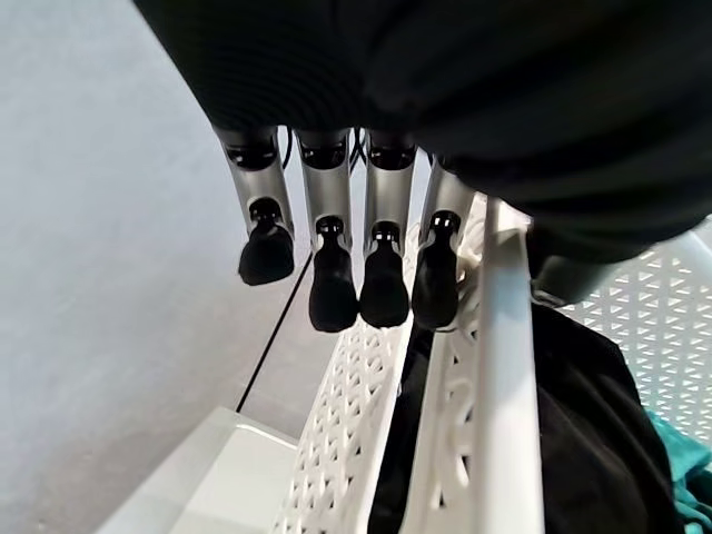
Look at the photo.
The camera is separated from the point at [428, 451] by 0.104m.
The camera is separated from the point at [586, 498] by 0.106m.
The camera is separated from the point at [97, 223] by 0.458m.
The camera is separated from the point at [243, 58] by 0.064m.
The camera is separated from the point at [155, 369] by 0.453m.
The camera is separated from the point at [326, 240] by 0.129m.
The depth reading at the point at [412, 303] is 0.119m.
